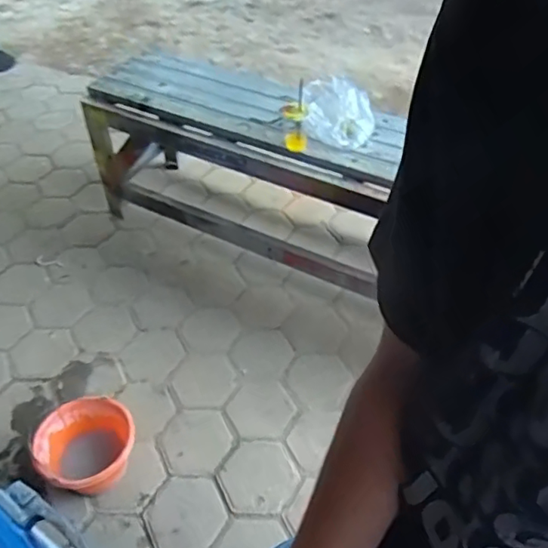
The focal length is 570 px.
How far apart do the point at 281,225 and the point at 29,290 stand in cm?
94.3

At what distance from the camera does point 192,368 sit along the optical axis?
1.742 m

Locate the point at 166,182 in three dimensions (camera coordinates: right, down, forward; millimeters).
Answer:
(-450, -384, 2368)

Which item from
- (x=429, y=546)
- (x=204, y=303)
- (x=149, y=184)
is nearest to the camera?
(x=429, y=546)

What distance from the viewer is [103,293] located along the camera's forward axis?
196.7 centimetres

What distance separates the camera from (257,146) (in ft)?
5.543

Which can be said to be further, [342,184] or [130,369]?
[130,369]

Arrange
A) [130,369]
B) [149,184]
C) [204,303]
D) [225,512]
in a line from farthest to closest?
[149,184] > [204,303] > [130,369] > [225,512]

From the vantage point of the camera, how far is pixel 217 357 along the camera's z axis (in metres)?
1.768

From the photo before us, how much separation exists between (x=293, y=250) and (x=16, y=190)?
1288mm

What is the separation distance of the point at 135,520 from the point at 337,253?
1124 mm

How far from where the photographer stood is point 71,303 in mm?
1933

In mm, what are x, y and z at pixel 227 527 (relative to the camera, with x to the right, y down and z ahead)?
(-114, 626, 1394)

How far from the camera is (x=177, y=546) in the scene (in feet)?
4.493

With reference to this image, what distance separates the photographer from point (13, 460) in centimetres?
153.8

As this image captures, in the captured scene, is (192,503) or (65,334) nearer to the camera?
(192,503)

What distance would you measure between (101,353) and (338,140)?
992 millimetres

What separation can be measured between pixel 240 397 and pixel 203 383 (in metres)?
0.125

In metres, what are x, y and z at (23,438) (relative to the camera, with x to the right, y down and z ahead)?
(-0.700, 0.459, 1.582)

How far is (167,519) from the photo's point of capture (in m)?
1.405

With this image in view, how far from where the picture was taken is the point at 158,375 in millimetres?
1725

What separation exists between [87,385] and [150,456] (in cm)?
35.5

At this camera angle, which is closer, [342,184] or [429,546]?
[429,546]
